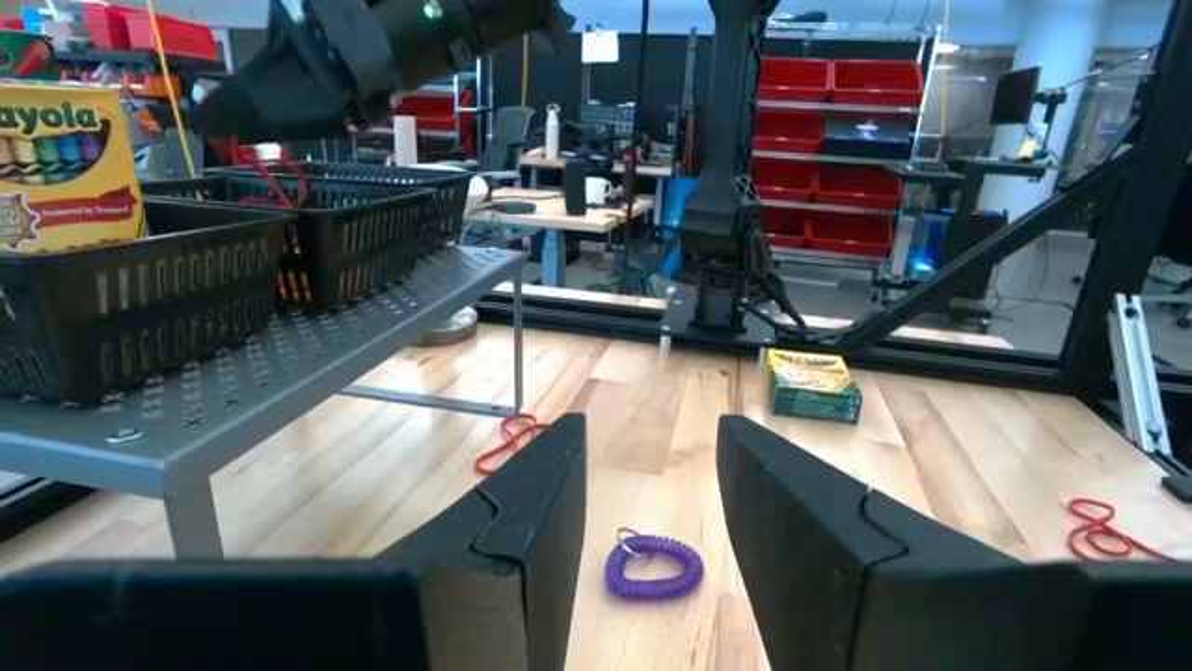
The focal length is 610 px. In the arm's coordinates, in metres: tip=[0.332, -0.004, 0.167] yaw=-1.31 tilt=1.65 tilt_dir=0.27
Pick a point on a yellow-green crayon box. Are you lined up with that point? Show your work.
Yellow-green crayon box: at (812, 388)
Spot straight below the gripper: below the image
Error right in the image ≈ 0.177 m
Error up in the image ≈ 0.387 m
Image right, in the arm's axes = (cos(yaw), sin(yaw)) = (cos(-1.31), sin(-1.31)) = (0.258, -0.966)
Image up, in the arm's axes = (-sin(yaw), cos(yaw)) = (0.966, 0.258)
Move = error right × image right + error up × image up = 0.177 × (0.258, -0.966) + 0.387 × (0.966, 0.258) = (0.420, -0.071) m
New position = tip + move = (0.332, -0.004) + (0.420, -0.071) = (0.752, -0.075) m
Length of the move = √(0.420² + (-0.071)²) = 0.426 m
Lined up (within 0.02 m)? 0.426 ≥ 0.02, so no
